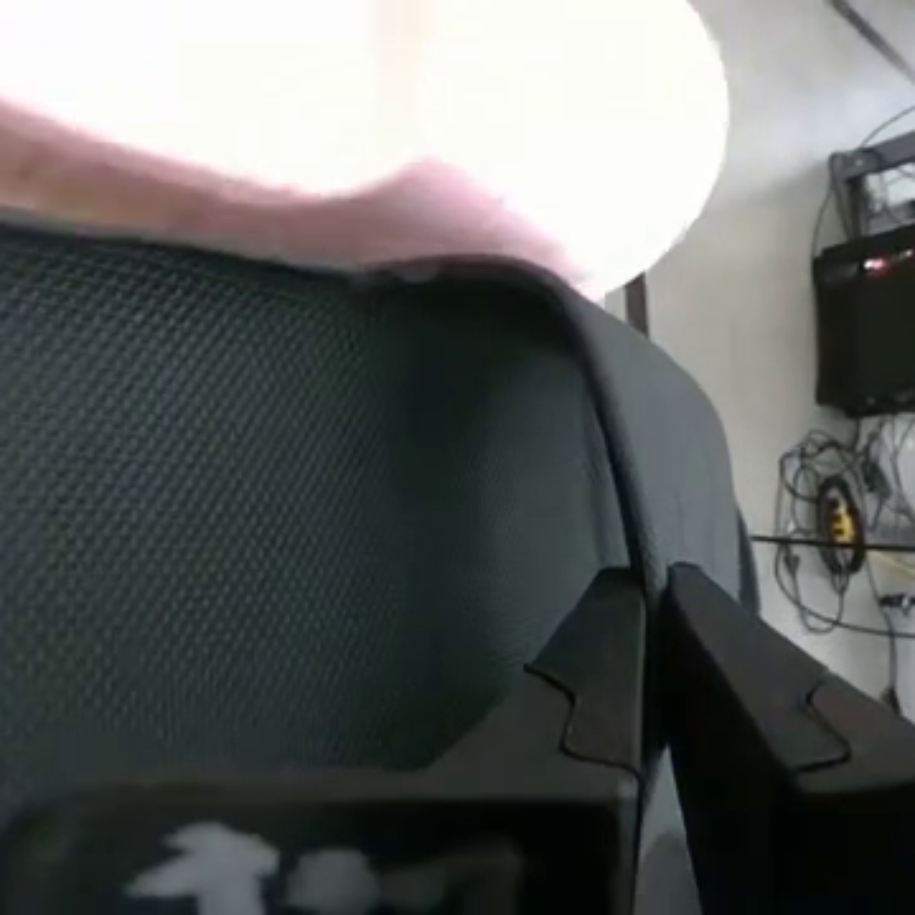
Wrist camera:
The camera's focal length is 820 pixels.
Is the pink slide within a radius of 0.05 m around the gripper fingertips? -> No.
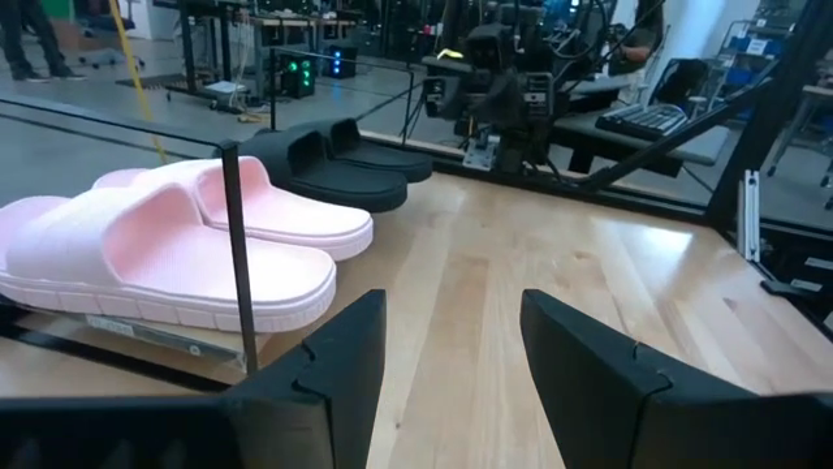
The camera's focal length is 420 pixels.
Is the pink slide seen at <113, 253> within a radius of 0.12 m around the gripper fingertips? -> No.
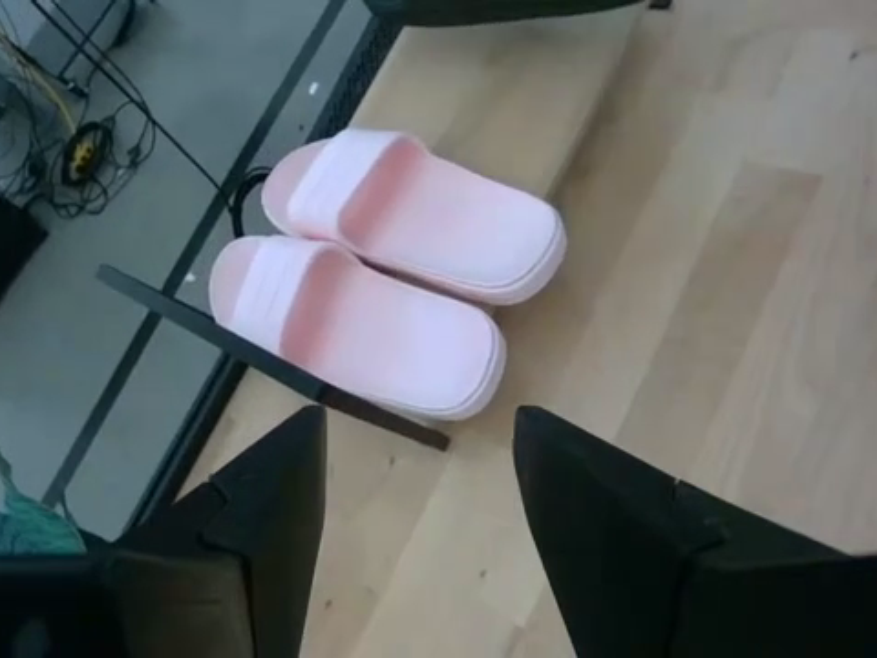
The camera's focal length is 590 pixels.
Is the wide strap seen at <349, 158> within a radius of 0.2 m around the gripper fingertips? -> No.
